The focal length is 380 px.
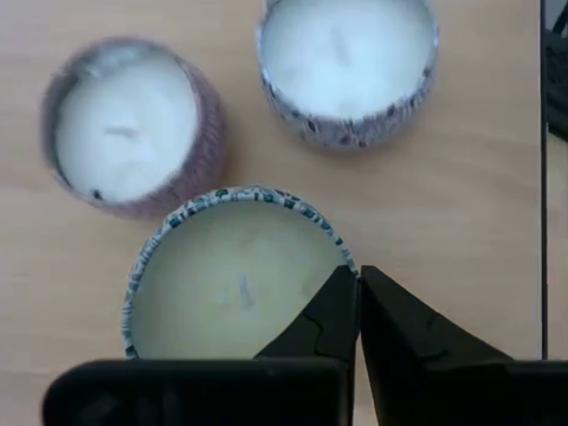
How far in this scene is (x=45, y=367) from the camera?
0.165 meters

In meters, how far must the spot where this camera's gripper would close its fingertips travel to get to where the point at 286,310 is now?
0.024

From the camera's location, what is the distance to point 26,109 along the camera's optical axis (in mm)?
181

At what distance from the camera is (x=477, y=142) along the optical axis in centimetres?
14.5

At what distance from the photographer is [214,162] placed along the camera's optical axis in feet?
0.442

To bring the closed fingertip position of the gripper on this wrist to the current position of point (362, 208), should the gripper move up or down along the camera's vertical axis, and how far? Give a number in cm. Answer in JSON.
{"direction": "up", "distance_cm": 2.1}

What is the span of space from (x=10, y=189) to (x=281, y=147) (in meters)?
0.121

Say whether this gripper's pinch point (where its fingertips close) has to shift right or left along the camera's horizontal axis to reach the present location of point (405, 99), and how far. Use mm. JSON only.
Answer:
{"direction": "right", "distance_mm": 18}

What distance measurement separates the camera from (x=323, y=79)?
12.3 cm

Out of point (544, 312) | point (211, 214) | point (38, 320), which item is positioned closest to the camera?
point (211, 214)

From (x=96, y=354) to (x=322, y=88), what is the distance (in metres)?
0.138

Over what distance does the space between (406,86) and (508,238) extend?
70 millimetres

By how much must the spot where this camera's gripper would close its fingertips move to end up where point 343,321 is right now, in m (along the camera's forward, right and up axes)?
(-0.037, -0.009, -0.001)

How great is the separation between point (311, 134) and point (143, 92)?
60mm

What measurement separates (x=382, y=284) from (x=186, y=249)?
2.29 inches

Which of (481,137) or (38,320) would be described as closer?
(481,137)

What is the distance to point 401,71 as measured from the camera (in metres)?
0.120

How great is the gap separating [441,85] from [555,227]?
71 millimetres

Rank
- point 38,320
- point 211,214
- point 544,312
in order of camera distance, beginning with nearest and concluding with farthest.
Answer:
point 211,214, point 544,312, point 38,320

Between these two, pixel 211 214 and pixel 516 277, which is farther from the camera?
pixel 516 277

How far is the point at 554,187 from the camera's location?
14.2 cm

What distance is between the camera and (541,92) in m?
0.144

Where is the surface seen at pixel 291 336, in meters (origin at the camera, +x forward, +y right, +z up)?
(0.066, 0.001, -0.021)

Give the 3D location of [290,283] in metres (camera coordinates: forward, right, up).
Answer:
(0.118, 0.002, -0.022)

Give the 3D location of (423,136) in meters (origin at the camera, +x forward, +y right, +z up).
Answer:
(0.149, 0.056, 0.030)

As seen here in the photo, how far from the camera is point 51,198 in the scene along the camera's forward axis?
173mm
